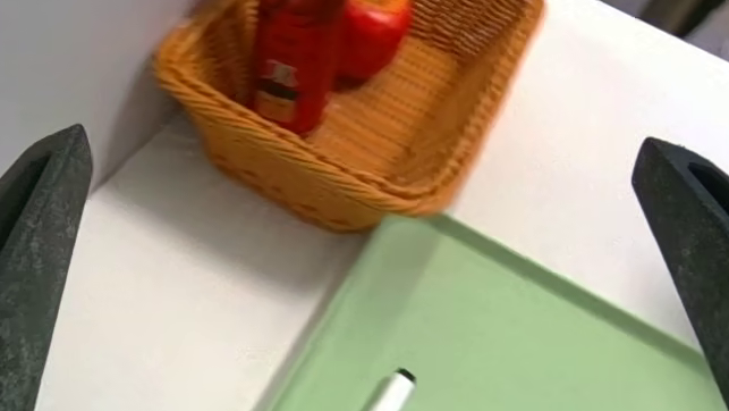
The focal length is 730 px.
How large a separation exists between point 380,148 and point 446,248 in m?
0.091

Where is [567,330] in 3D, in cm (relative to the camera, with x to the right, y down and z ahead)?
(13.0, 8.1, 48.8)

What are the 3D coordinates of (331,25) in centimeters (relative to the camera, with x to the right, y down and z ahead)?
(-2.1, -11.3, 45.4)

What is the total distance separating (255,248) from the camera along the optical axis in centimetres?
46.8

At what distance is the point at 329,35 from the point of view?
1.507ft

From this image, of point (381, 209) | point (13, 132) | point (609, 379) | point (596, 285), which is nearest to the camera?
point (13, 132)

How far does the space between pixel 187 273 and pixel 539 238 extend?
0.251m

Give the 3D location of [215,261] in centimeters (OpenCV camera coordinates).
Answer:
(-9.3, 3.5, 45.4)

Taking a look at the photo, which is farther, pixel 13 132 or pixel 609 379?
pixel 609 379

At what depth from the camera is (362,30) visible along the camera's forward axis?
52.5 centimetres

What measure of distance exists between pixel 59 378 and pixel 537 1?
432 millimetres

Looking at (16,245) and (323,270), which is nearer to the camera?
(16,245)

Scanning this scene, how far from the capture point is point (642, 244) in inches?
21.96

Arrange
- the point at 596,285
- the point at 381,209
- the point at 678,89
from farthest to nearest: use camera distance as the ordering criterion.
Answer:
the point at 678,89 > the point at 596,285 > the point at 381,209

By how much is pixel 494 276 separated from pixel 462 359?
7.2 centimetres

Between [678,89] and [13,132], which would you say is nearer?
[13,132]

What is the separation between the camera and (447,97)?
1.885ft

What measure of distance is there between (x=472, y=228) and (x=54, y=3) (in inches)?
12.05

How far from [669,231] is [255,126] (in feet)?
1.049

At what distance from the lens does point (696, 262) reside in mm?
107

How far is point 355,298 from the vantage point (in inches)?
18.11

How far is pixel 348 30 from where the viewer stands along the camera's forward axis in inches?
20.71

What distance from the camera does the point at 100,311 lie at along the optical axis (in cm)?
41.2
